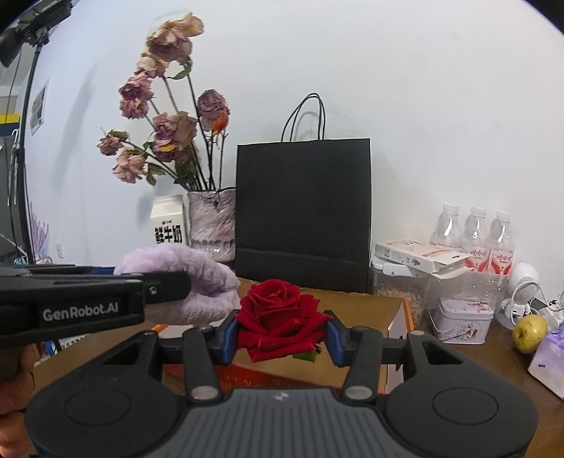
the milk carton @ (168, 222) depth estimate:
50 centimetres
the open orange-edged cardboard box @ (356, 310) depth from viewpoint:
43 centimetres
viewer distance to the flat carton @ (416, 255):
37 centimetres
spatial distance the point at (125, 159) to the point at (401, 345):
53 centimetres
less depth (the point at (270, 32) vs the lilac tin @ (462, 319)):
the lilac tin @ (462, 319)
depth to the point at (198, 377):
6 centimetres
